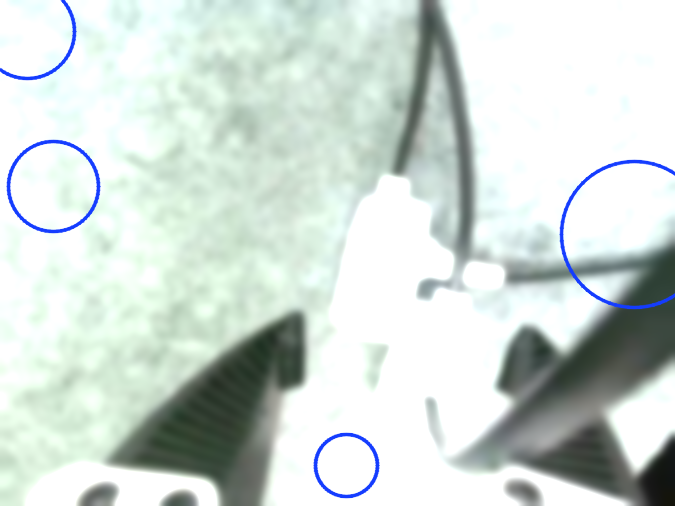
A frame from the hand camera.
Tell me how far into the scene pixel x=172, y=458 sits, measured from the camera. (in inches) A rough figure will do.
3 inches

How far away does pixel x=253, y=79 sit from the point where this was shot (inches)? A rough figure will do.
7 inches

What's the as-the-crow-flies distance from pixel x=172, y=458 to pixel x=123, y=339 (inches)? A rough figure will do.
5 inches

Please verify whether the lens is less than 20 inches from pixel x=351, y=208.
Yes

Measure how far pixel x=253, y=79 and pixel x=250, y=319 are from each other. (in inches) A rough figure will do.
4 inches

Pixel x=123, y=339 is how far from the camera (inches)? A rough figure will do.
7 inches

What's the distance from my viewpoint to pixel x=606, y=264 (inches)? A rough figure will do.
8 inches

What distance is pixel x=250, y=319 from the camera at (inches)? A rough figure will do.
7 inches

